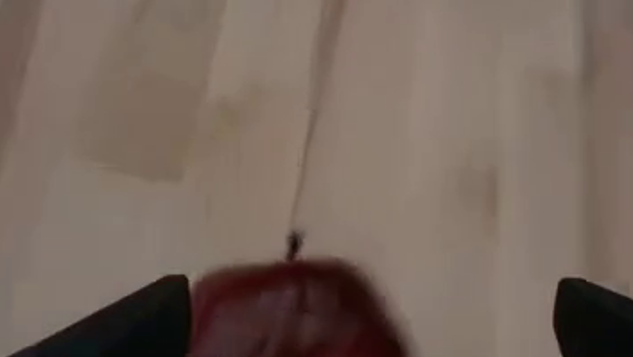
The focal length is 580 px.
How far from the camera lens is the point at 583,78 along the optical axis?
0.308 m

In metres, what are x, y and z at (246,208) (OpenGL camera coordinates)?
(-0.029, -0.013, -0.240)

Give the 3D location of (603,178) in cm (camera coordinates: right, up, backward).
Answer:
(14.3, 0.0, -28.5)

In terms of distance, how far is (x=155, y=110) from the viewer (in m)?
0.249

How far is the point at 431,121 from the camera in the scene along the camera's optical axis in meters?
0.276

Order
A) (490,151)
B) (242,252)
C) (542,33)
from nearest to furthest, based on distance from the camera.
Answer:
(242,252)
(490,151)
(542,33)

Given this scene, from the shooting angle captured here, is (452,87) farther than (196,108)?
Yes

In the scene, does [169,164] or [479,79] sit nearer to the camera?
[169,164]

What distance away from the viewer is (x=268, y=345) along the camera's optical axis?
0.159 m

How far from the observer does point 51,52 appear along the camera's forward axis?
0.820 ft

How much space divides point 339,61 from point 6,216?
15.7 centimetres

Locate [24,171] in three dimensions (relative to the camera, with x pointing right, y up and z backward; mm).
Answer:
(-113, 3, -228)

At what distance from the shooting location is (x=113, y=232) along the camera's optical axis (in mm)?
225

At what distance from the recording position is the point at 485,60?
29.8cm

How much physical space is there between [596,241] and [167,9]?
0.227 m

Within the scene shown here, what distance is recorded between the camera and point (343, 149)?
0.853 ft

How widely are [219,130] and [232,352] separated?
0.116 m

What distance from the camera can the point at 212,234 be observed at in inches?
9.17

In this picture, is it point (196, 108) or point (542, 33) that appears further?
point (542, 33)

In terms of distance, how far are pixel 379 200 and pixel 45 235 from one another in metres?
0.134

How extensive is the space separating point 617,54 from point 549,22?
0.141 ft

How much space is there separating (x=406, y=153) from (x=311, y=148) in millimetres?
44

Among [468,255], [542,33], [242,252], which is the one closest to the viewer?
[242,252]
